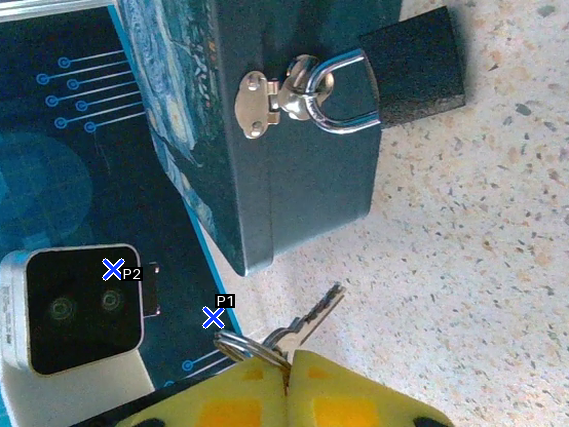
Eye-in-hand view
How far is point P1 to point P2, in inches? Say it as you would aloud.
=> twenty-three inches
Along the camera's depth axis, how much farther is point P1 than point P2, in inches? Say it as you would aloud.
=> twenty-two inches
